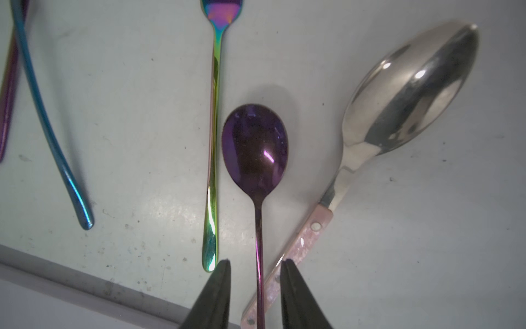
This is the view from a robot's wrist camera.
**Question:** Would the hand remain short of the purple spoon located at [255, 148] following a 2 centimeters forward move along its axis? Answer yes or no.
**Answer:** yes

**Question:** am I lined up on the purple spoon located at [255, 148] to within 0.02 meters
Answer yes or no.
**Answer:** no

